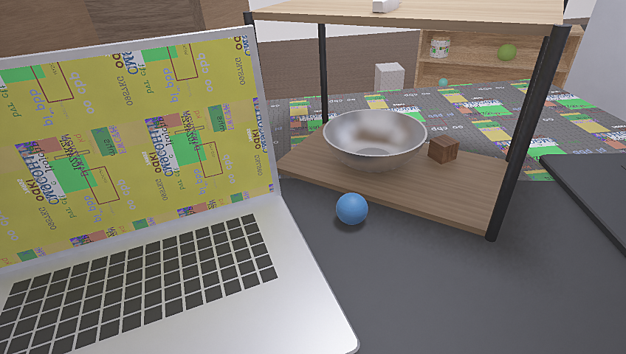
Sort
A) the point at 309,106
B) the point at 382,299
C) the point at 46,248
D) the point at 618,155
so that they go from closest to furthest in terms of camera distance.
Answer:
1. the point at 382,299
2. the point at 46,248
3. the point at 618,155
4. the point at 309,106

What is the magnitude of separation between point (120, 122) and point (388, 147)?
379 mm

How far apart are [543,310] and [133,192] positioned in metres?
0.442

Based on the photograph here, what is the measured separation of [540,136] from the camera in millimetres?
580

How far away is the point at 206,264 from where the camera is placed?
0.367 meters

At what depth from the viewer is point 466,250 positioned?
0.379 m

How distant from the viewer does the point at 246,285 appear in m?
0.341

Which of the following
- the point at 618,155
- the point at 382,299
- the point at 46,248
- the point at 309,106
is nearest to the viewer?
the point at 382,299

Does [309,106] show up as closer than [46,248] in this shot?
No

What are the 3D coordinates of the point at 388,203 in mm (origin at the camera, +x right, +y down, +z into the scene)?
(100, 36, 446)

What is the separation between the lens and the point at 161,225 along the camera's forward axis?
1.372ft

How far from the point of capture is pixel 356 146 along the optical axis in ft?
1.826

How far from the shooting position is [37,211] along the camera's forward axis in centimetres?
35.9

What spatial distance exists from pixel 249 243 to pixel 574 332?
324 millimetres

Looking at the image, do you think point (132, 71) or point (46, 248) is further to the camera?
point (46, 248)

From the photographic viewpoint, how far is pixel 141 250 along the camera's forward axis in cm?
39.0

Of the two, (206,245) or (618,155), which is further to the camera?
(618,155)

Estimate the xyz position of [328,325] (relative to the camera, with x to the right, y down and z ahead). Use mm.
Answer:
(14, 133, 301)

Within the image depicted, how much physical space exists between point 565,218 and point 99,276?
0.544 meters

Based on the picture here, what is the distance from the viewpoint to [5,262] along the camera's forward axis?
36.9 cm

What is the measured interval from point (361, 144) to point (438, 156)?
124 mm

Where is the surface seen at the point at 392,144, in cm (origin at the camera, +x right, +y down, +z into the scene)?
(12.9, -5.2, 54.7)

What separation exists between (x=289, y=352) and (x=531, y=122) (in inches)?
11.55
